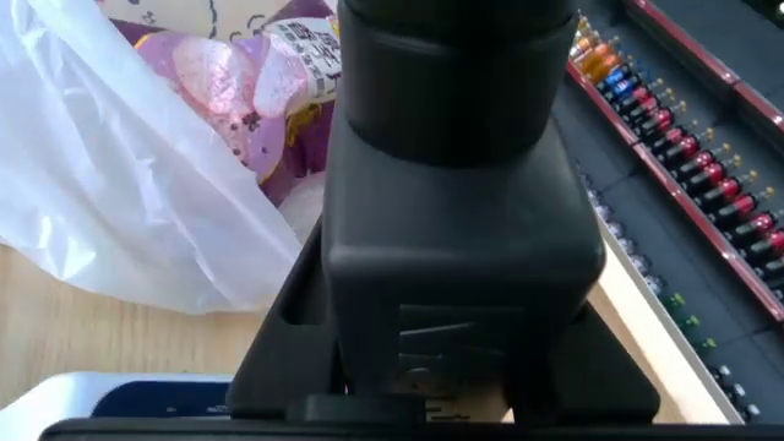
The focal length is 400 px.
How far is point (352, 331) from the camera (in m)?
0.07
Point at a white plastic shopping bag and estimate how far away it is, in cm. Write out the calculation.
Location: (140, 214)
Edges: (25, 253), (185, 105)
Apparent size = sqrt((185 - 25)^2 + (253 - 105)^2) = 218 px
Real size: about 7.9 cm
Depth = focal length * real size / apparent size = 400 * 7.9 / 218 = 14.5 cm
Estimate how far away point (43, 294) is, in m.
0.16
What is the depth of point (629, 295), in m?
0.23
